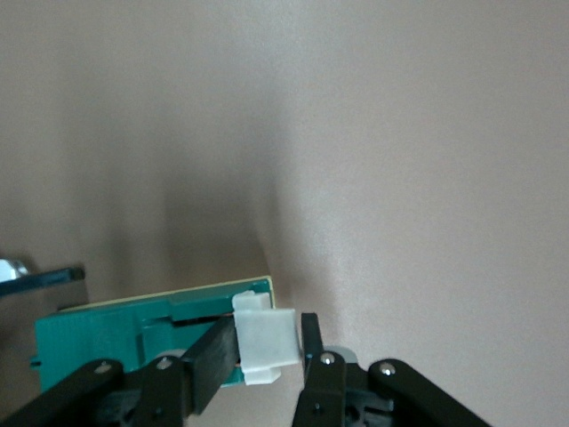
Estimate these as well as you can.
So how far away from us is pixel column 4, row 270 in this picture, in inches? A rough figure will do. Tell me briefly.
It's 7 inches away.
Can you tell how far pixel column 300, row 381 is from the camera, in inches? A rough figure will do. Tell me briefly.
Estimated at 8 inches.
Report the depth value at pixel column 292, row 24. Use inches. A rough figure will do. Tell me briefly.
Its depth is about 8 inches.
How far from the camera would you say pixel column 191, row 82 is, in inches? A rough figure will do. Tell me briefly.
Approximately 8 inches.
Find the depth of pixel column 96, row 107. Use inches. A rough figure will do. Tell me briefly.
That's 8 inches.
